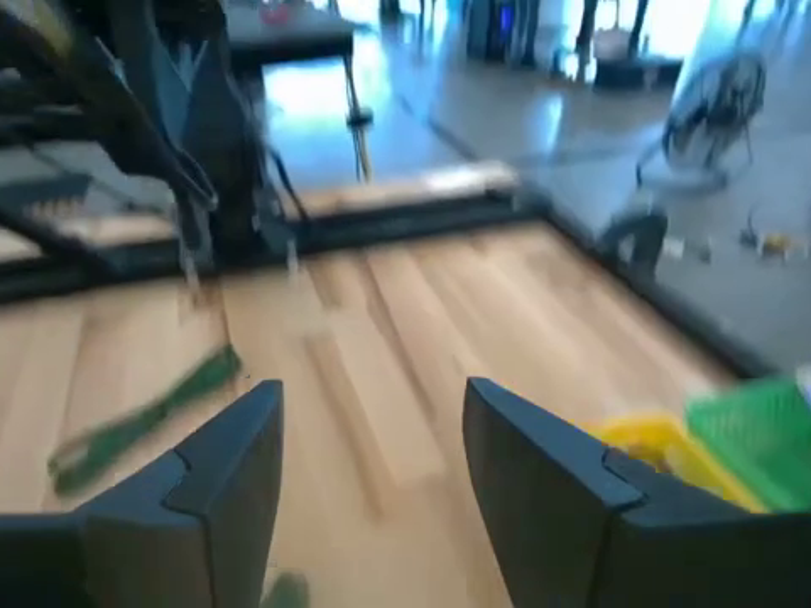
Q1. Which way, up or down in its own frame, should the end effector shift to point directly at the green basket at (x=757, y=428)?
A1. down

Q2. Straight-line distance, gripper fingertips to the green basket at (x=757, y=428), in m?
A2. 0.38 metres

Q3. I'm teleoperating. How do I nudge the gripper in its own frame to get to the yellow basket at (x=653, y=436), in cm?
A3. 19 centimetres right, then 13 centimetres down, then 19 centimetres forward

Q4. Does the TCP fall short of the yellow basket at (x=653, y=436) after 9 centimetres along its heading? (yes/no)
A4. yes

